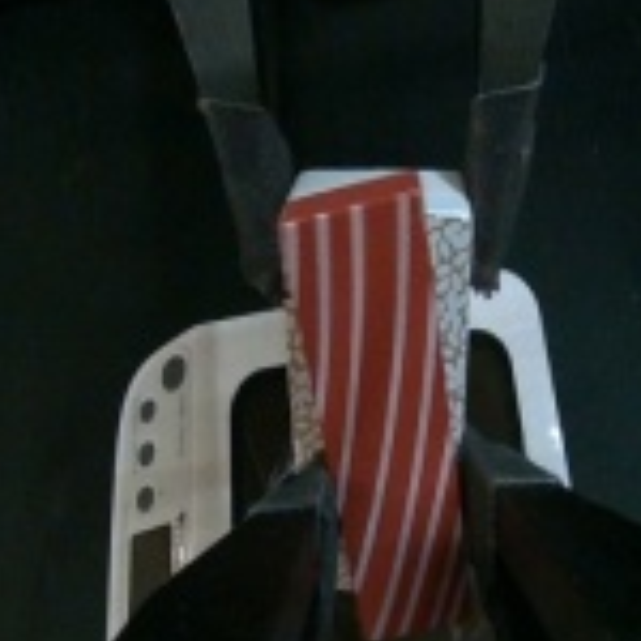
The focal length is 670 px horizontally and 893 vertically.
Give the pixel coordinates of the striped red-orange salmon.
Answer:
(369,365)

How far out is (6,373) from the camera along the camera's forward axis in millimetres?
324

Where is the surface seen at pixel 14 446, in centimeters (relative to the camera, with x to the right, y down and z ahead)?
(-13.6, 4.3, 30.7)

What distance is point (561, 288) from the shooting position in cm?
28.6

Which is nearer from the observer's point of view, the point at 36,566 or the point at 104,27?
the point at 36,566

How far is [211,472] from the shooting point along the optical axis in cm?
27.2

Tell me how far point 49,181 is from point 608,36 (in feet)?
0.968

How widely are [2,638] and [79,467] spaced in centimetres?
5.9

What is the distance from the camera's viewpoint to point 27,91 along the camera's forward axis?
1.303ft

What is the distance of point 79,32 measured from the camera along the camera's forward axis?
0.411 m

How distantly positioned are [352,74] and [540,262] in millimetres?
127

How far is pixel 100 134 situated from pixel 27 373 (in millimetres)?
110

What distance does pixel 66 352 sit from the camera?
0.323m

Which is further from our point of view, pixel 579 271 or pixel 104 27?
pixel 104 27

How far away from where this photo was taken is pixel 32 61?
407mm

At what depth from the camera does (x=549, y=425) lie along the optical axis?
10.08 inches

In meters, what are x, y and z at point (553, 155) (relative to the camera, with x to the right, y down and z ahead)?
(0.110, -0.058, 0.313)
